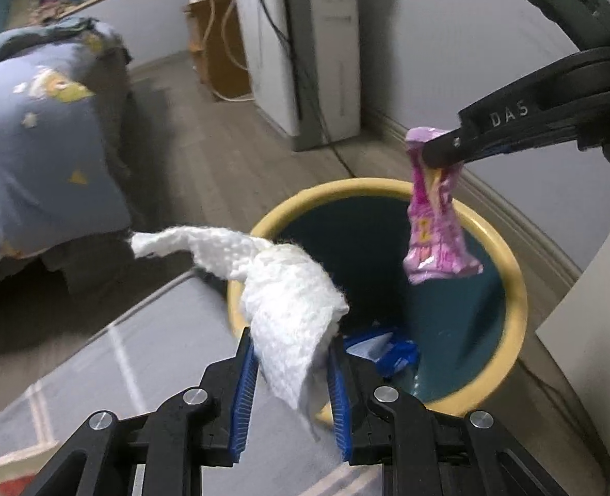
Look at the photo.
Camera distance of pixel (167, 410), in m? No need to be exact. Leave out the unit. 0.07
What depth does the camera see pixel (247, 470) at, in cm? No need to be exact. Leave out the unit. 18
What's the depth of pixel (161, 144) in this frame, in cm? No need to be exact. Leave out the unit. 107
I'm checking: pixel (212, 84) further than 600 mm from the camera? yes
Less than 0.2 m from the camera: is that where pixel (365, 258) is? no
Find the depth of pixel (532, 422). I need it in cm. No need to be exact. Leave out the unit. 35
